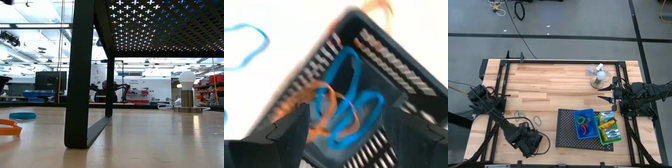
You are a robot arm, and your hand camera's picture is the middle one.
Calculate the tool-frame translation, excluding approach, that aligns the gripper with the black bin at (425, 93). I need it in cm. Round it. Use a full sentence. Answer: Relative to where the gripper currently aims, the black bin at (425, 93) lies 7 cm to the right and 1 cm up.
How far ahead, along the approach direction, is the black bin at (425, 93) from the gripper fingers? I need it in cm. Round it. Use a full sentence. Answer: The fingertips would come level with the black bin at (425, 93) after a forward move of 2 cm.
